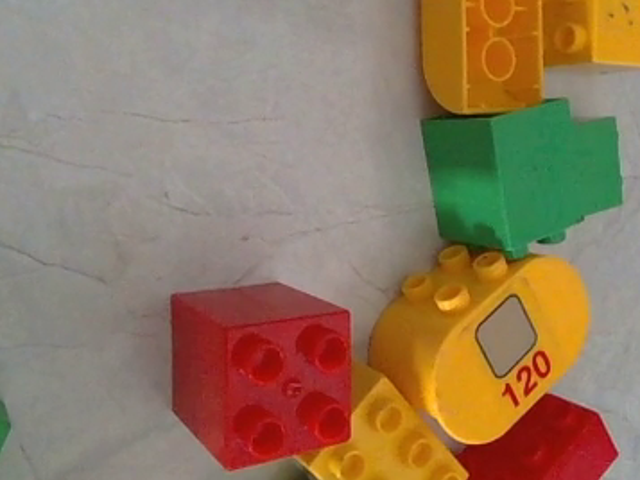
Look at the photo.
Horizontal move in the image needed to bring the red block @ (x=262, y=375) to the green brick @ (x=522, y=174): right.
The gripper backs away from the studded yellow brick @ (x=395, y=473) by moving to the left.
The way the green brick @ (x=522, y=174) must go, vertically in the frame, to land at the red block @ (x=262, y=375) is down.
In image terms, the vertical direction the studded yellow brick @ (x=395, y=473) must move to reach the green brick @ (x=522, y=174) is up.
